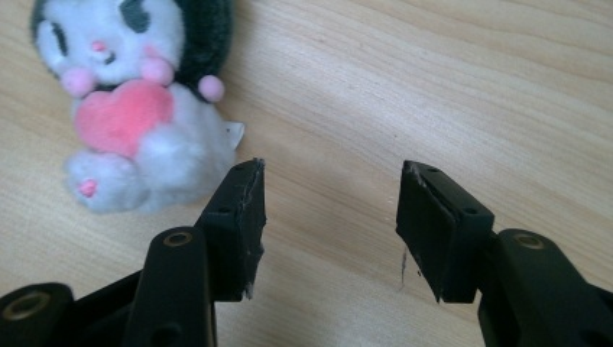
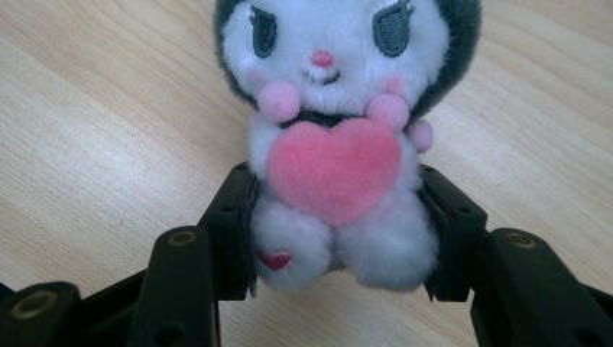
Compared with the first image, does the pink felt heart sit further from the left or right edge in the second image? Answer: left
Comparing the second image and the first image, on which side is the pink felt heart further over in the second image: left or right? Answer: right
